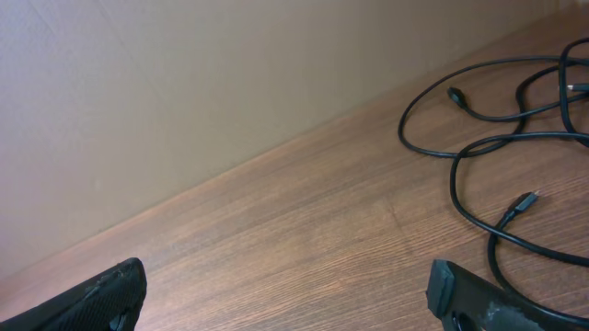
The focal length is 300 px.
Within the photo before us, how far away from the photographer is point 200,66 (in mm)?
547

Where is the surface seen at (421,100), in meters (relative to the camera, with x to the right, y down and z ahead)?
(0.222, -0.109, 0.507)

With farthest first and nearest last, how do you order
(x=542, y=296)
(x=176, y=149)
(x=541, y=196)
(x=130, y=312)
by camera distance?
(x=176, y=149) → (x=541, y=196) → (x=542, y=296) → (x=130, y=312)

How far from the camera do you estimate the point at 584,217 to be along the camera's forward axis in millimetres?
235

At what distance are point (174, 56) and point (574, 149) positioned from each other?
57.6 centimetres

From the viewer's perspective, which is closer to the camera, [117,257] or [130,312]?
[130,312]

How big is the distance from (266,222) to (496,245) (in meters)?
0.275

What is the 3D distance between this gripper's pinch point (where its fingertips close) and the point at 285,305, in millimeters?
228

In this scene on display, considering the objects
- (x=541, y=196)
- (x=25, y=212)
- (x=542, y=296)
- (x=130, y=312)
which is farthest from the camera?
(x=25, y=212)

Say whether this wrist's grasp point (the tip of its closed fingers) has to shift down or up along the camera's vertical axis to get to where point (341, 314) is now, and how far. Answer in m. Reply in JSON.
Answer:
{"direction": "down", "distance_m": 0.098}

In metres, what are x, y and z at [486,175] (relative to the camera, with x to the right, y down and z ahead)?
(0.207, 0.011, 0.314)

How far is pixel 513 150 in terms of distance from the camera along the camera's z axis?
32.4 cm

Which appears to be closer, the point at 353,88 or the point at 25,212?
the point at 353,88

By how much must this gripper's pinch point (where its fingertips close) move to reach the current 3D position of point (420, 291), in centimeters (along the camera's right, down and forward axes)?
(10.7, 7.1, 15.1)

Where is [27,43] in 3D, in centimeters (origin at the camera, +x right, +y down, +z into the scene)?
(-45.4, -20.8, 50.8)

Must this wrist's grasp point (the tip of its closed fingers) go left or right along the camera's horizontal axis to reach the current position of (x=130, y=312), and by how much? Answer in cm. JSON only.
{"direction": "left", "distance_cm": 4.7}

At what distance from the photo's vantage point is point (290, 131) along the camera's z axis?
0.620 meters

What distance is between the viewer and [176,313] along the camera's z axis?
356mm

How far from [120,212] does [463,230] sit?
0.687 m

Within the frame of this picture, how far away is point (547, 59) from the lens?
434 mm

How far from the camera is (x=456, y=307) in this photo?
0.082 m

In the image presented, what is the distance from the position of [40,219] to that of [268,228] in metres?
0.598

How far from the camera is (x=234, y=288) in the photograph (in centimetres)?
34.8

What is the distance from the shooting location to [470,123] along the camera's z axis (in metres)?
0.395

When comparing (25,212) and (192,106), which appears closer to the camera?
(192,106)

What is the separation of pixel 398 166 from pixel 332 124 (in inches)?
8.82

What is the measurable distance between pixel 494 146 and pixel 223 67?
0.446 metres
